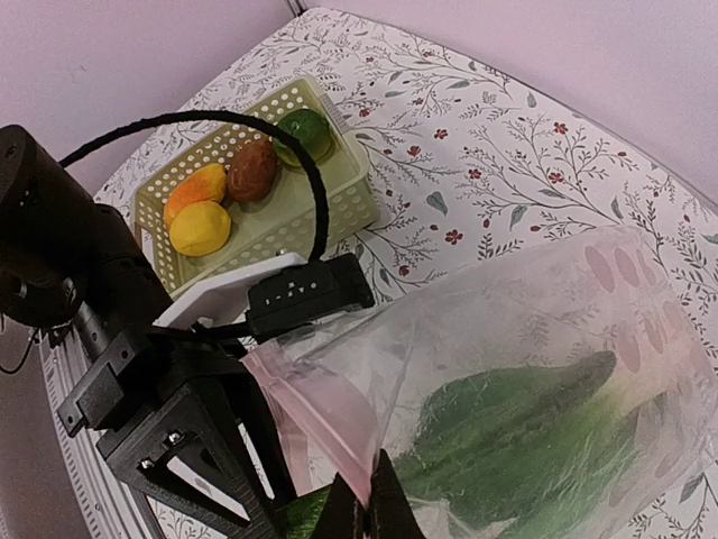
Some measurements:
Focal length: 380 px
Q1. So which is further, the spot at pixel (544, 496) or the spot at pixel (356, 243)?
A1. the spot at pixel (356, 243)

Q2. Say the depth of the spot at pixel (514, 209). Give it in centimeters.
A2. around 36.7 cm

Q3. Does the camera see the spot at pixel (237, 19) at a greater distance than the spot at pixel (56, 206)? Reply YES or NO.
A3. YES

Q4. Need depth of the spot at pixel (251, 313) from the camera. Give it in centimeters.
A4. around 15.5 cm

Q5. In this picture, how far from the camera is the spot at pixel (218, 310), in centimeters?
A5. around 16.6 cm

